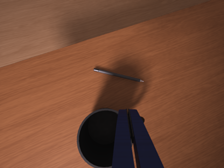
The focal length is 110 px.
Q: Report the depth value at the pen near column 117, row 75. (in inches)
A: Depth: 10.9 inches.
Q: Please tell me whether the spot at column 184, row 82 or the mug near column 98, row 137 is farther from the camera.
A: It's the spot at column 184, row 82.
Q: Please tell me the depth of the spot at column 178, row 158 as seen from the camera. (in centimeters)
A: 25.4 centimeters or so.
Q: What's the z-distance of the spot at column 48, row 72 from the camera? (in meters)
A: Roughly 0.273 meters.
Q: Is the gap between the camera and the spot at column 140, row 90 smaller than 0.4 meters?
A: yes
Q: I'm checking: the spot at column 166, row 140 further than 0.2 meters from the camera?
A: yes
